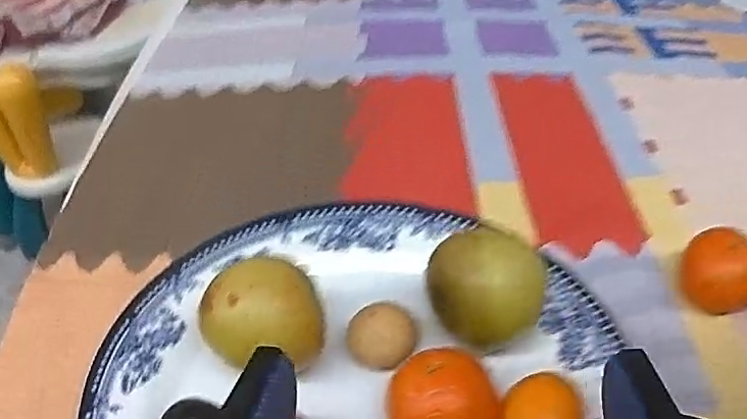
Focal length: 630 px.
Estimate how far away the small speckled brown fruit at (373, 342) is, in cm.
24.7
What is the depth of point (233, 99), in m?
0.406
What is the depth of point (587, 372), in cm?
23.9
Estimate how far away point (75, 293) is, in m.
0.265
